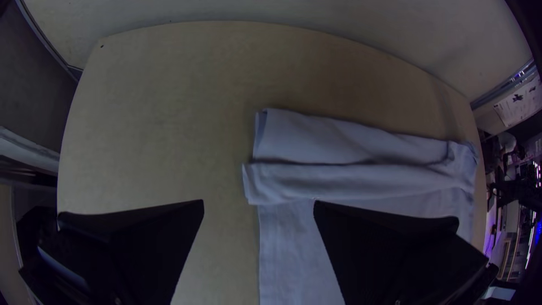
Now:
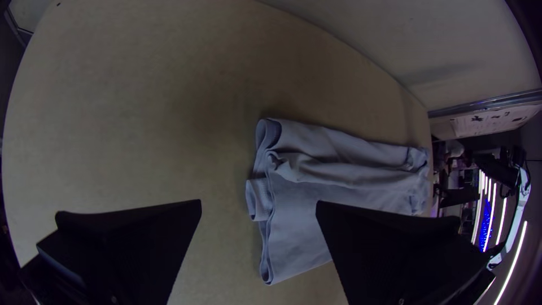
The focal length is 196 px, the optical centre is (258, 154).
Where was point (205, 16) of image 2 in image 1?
[219, 42]
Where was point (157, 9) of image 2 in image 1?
[181, 43]
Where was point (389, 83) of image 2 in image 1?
[416, 76]
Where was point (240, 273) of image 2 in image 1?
[250, 255]
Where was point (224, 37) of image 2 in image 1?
[236, 56]
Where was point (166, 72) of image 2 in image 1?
[191, 87]
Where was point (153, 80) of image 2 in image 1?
[182, 93]
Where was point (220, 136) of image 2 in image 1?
[234, 131]
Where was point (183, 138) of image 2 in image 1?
[204, 133]
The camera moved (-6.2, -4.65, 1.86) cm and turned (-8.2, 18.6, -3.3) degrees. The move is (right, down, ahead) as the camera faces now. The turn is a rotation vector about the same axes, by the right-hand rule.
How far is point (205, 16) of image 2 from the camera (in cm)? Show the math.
In image 1: (219, 42)
Lens distortion: too large to triangulate
Depth by eye ≈ 18.6 cm
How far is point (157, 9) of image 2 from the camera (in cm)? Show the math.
In image 1: (181, 43)
Lens distortion: too large to triangulate
Depth by eye ≈ 15.8 cm
